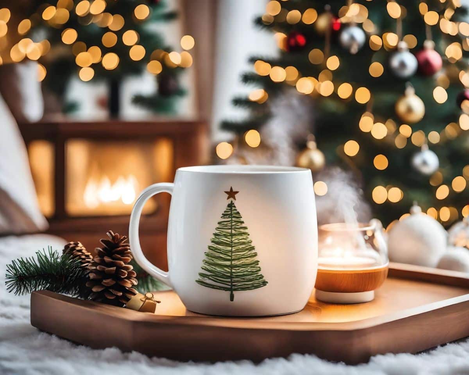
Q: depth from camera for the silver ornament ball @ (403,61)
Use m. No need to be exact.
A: approximately 1.56 m
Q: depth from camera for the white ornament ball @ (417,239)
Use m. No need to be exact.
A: approximately 0.94 m
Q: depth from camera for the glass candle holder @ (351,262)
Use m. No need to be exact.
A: approximately 0.73 m
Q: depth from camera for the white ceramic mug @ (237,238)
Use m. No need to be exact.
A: approximately 0.66 m
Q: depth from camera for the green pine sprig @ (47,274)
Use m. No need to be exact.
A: approximately 0.72 m
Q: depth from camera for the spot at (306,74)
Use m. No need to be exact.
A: approximately 1.73 m
